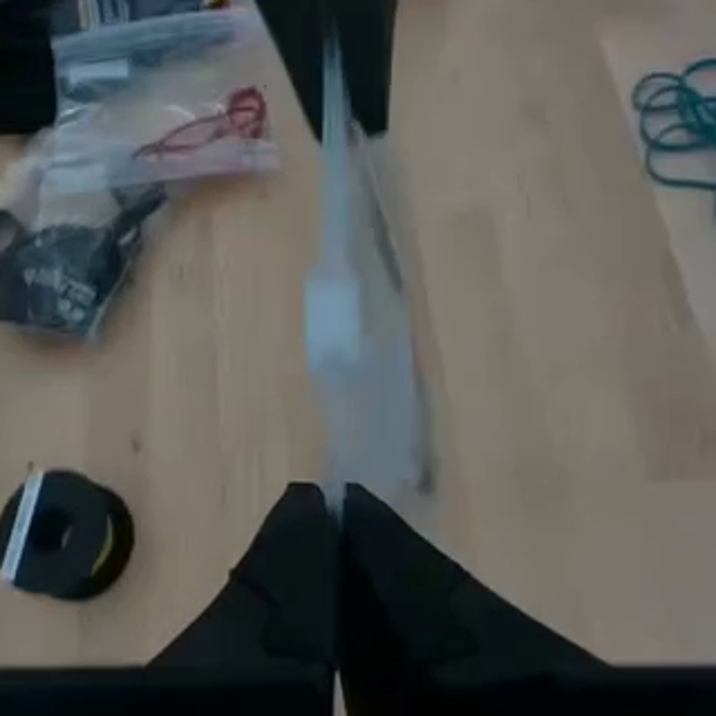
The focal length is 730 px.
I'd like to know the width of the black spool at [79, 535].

~2.9 inches

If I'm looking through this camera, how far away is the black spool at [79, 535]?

~14.9 inches

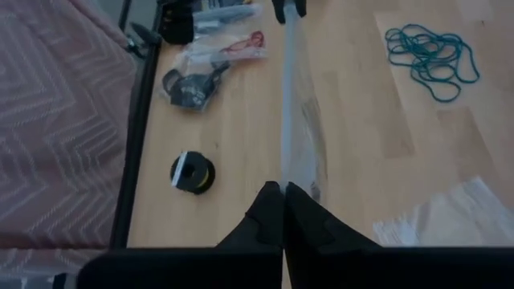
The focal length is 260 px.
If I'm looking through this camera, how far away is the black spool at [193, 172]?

~16.7 inches

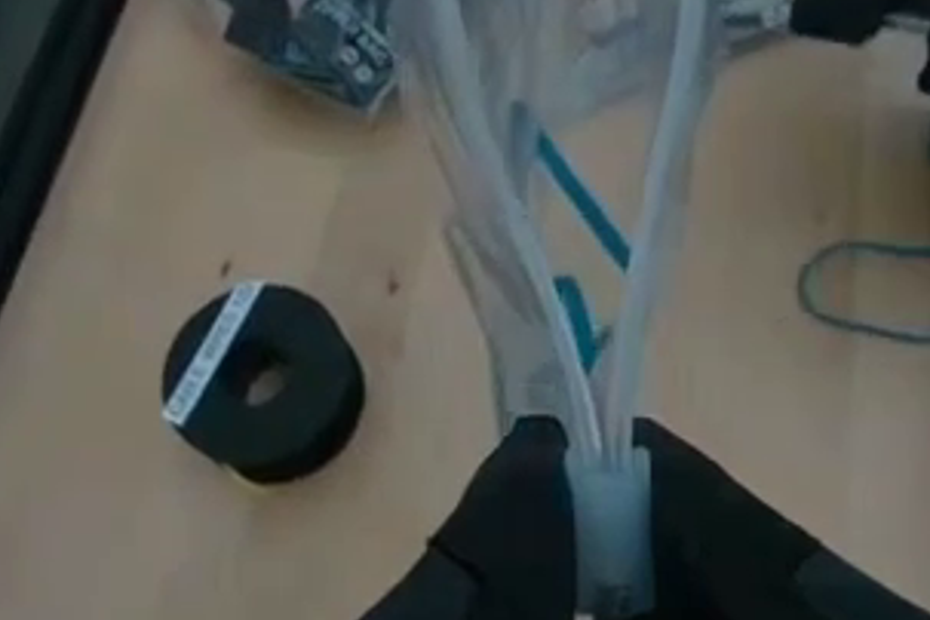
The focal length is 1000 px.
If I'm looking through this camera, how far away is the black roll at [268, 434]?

~13.6 inches

